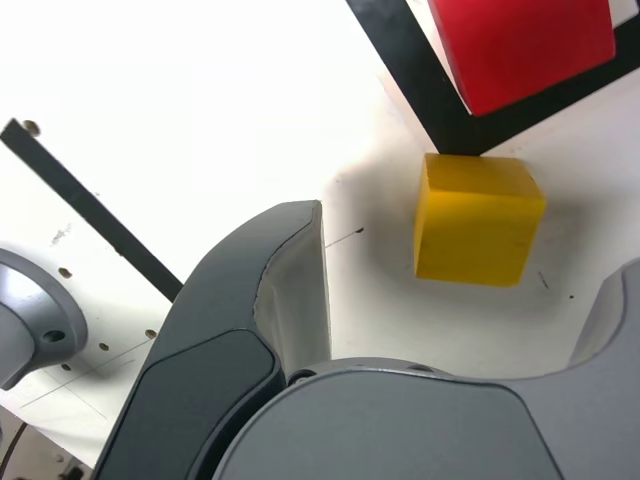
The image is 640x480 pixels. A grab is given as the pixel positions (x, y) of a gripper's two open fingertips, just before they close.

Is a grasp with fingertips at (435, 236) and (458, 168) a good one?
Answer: No

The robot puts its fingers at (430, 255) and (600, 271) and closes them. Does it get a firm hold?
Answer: No

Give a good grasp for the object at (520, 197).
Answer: [[378, 195], [553, 218]]

